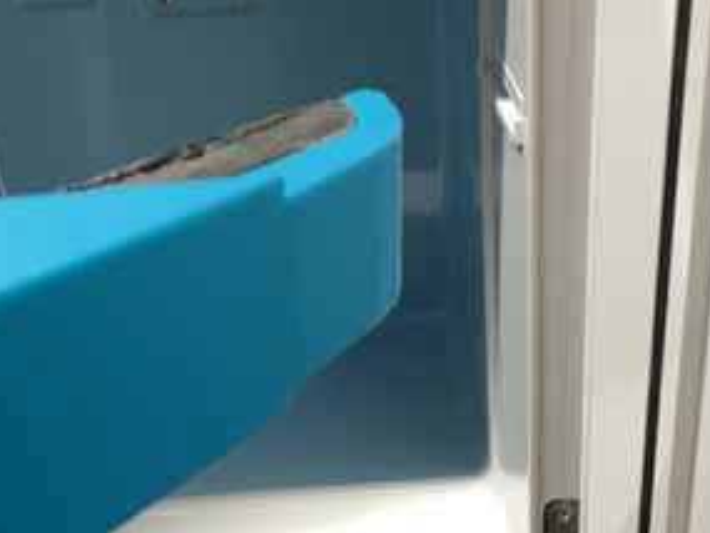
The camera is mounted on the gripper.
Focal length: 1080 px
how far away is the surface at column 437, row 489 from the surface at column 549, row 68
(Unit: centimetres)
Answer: 17.2 centimetres
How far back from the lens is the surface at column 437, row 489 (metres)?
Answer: 0.380 metres
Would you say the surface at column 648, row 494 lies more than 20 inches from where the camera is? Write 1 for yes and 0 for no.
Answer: 0
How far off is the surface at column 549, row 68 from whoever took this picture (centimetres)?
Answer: 26.6 centimetres
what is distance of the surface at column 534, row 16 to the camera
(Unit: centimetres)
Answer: 26.2 centimetres
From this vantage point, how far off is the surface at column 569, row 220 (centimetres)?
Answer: 27.8 centimetres
